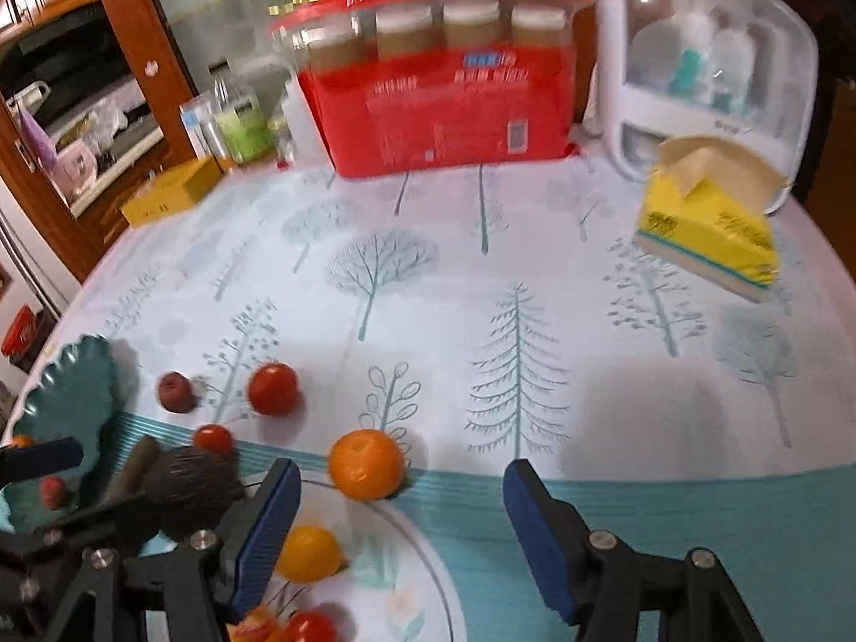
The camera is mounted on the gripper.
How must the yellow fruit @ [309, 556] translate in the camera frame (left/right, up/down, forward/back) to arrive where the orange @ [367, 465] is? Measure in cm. 2.8 centimeters to the right; 4.3 centimeters up; 1.7 centimeters forward
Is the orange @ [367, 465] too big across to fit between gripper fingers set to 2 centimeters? Yes
